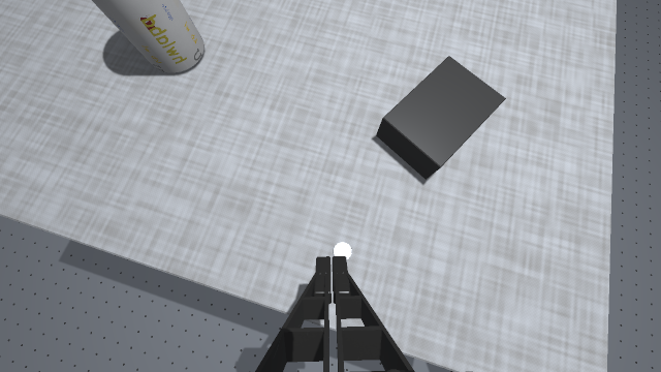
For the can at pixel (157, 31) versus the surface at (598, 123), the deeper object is the surface at (598, 123).
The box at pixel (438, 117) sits 0.243 meters from the camera.
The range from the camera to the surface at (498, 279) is 0.243 meters.
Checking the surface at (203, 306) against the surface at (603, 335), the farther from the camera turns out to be the surface at (203, 306).
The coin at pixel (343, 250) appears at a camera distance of 0.247 meters.
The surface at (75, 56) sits 0.307 meters from the camera.
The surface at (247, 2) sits 0.329 meters from the camera.
